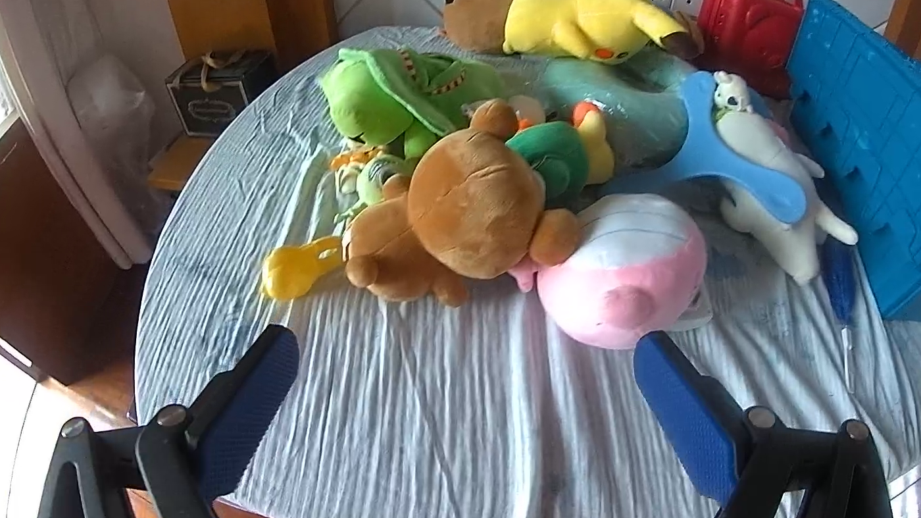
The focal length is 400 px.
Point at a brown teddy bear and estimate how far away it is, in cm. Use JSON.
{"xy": [479, 212], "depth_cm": 29.2}
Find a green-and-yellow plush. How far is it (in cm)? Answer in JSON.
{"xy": [383, 97], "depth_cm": 41.8}
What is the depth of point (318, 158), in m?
0.522
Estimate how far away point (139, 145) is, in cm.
101.7
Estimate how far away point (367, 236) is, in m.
0.335
